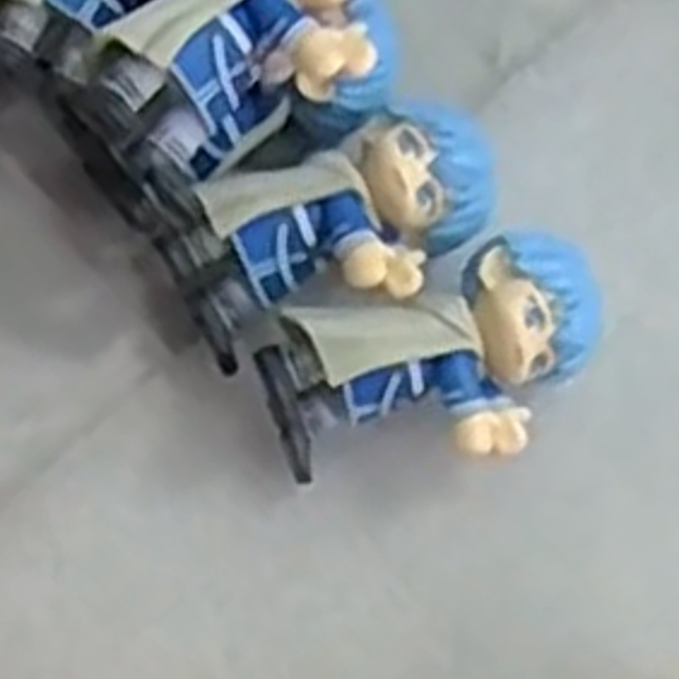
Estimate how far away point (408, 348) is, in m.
0.283
